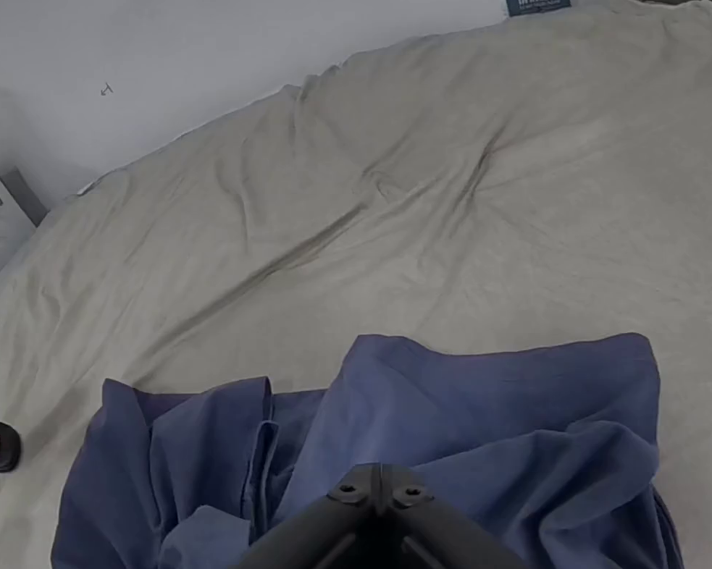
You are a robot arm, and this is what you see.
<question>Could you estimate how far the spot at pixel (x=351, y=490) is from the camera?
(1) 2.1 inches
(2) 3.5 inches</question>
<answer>2</answer>
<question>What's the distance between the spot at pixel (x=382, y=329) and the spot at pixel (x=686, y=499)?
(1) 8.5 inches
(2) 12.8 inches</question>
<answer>1</answer>
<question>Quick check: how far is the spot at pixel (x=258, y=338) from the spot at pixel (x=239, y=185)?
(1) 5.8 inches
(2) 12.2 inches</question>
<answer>2</answer>
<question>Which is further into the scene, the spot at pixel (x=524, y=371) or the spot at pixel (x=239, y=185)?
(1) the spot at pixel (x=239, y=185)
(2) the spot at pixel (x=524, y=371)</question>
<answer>1</answer>
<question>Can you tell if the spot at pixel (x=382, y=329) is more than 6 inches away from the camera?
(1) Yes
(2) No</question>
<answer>1</answer>
